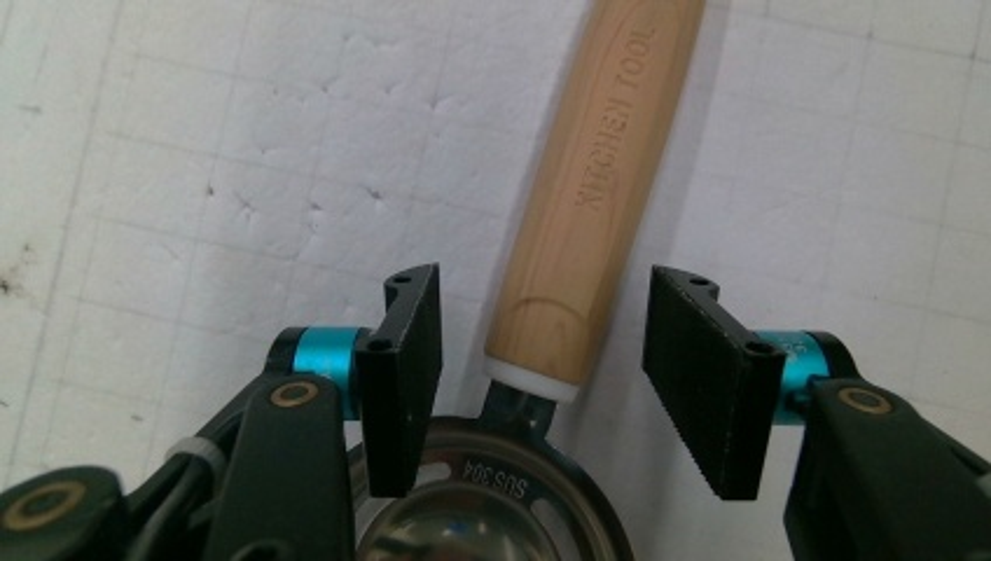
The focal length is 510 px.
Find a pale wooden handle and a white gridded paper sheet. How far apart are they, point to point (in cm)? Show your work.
Pale wooden handle: at (597, 185), depth ≈ 9.8 cm
White gridded paper sheet: at (211, 176), depth ≈ 11.8 cm
Difference in the image plane ≈ 8.6 cm
Depth difference = 11.8 − 9.8 = 2.0 cm
Straight-line distance = √(difference in the image plane² + depth difference²) = √(8.6² + 2.0²) = 8.8 cm
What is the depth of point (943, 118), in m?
0.117
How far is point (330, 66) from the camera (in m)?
0.118
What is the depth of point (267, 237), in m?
0.118
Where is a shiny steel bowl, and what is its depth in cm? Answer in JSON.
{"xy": [480, 527], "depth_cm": 10.6}
